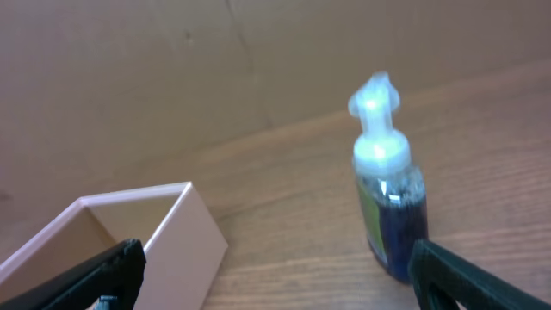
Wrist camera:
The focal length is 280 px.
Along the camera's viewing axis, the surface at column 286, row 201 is 0.399 meters out.
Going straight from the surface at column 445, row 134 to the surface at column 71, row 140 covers 0.808 meters.
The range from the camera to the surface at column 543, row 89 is 0.430 meters.
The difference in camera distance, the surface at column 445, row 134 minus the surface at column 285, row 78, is -0.161 meters.
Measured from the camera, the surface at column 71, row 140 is 0.691 meters away.
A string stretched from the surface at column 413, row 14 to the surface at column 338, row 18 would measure 0.133 meters.
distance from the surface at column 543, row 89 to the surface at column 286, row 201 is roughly 0.436 meters
